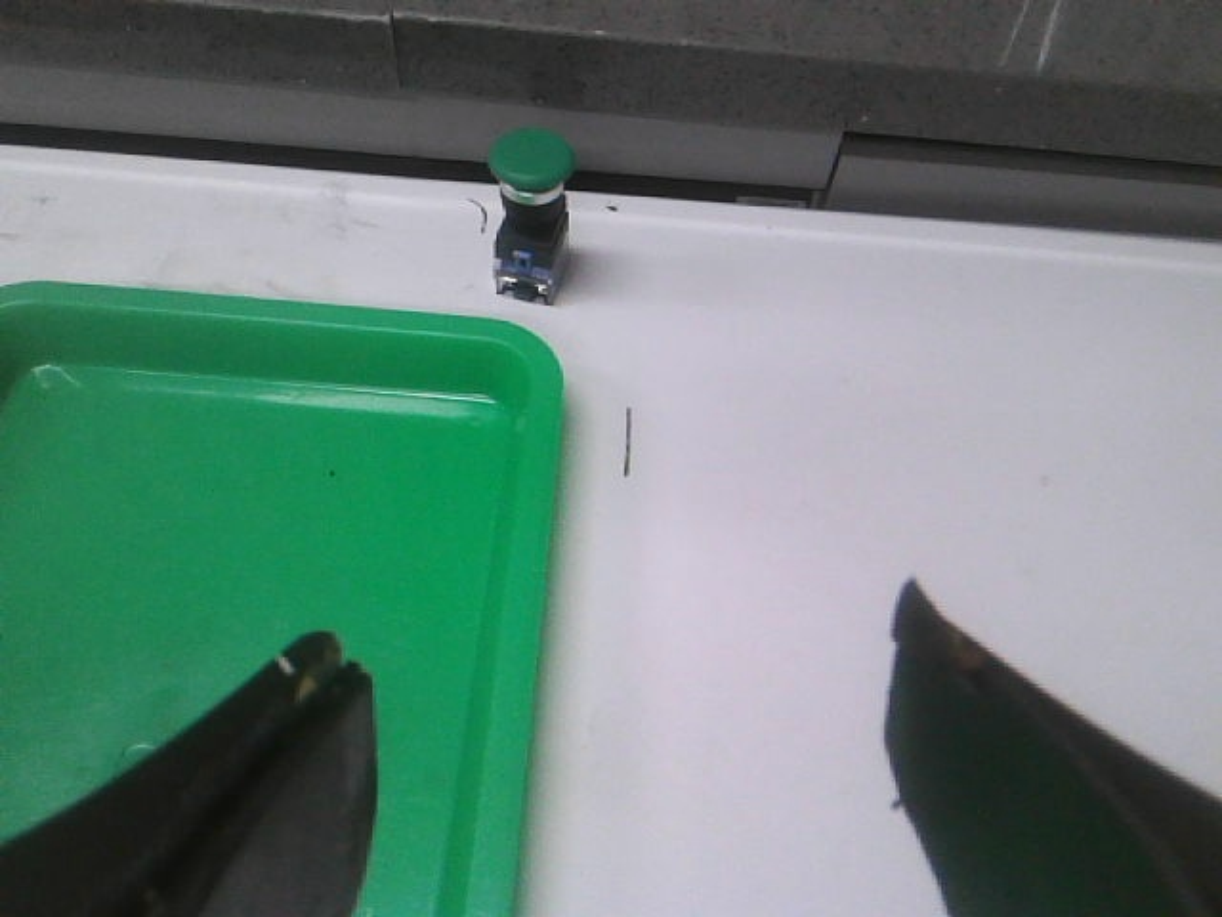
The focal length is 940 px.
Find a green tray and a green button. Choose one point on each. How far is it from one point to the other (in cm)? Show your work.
Green tray: at (235, 476), depth ~ 39.1 cm
Green button: at (531, 161), depth ~ 41.3 cm
Gap across the image ~ 18.3 cm
Depth gap = 41.3 - 39.1 = 2.2 cm
Total distance = sqrt(gap across the image**2 + depth gap**2) = sqrt(18.3**2 + 2.2**2) = 18.4 cm
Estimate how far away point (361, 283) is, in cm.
46.5
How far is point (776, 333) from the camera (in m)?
0.466
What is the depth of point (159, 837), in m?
0.071
